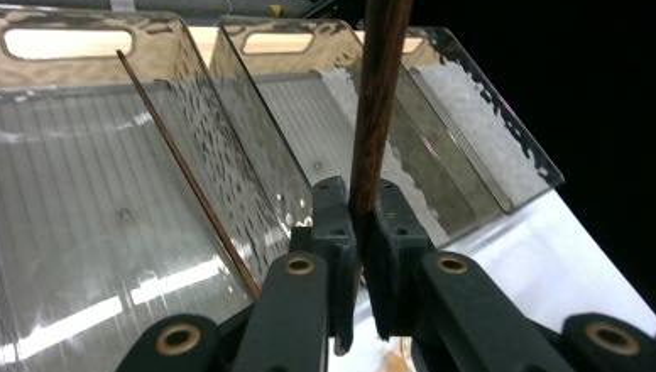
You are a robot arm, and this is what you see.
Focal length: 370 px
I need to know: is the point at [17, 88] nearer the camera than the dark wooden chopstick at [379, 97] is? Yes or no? No
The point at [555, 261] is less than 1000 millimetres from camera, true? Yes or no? Yes
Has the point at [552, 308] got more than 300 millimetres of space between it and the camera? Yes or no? Yes
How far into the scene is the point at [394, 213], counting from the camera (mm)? 90 millimetres
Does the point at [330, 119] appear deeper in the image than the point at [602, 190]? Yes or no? No
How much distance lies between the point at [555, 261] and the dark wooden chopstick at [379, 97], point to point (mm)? 527 millimetres
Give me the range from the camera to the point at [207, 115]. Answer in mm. 297 millimetres
